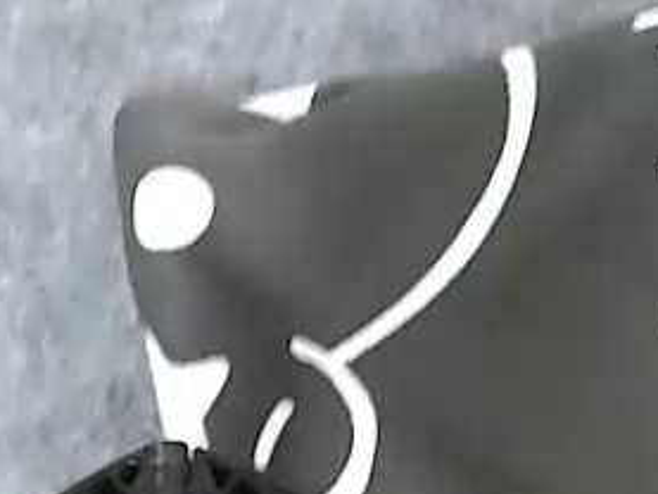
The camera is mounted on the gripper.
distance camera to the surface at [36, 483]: 14.4 cm
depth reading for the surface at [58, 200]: 15.2 cm
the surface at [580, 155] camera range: 14.5 cm
